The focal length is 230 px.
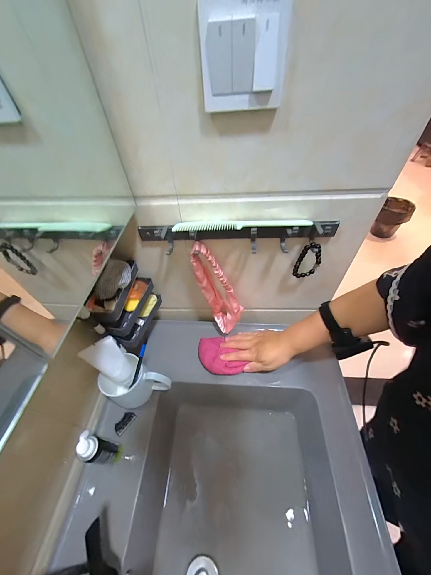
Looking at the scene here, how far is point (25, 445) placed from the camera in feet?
1.266

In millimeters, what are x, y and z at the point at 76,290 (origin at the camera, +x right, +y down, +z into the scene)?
(-349, 8, 565)

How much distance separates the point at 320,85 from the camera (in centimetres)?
24.5

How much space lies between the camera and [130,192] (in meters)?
0.349

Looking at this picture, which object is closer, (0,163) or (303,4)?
(303,4)

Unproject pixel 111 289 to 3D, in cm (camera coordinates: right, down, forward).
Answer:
(-17.6, 0.4, 38.2)

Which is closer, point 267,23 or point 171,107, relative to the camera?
point 267,23

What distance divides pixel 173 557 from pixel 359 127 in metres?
0.813

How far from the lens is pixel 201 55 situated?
0.232 meters

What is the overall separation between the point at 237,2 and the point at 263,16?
0.085ft

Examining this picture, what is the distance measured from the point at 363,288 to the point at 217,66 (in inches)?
14.53

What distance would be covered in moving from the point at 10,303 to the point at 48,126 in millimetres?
409

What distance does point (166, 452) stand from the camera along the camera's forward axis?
571mm

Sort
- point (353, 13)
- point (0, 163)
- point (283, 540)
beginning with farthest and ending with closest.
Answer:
point (283, 540)
point (0, 163)
point (353, 13)

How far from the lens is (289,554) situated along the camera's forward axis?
0.488 m

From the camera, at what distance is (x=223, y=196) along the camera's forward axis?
34.6cm

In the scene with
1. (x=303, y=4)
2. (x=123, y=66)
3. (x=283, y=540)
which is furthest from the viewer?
(x=283, y=540)

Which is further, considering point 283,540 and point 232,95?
point 283,540

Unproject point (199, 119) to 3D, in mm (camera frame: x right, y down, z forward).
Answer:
(-19, -200, 270)

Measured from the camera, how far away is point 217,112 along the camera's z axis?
26.0 centimetres

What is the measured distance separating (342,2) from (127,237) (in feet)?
1.215

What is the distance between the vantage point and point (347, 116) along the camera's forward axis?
0.276m

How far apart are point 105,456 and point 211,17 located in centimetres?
57.3
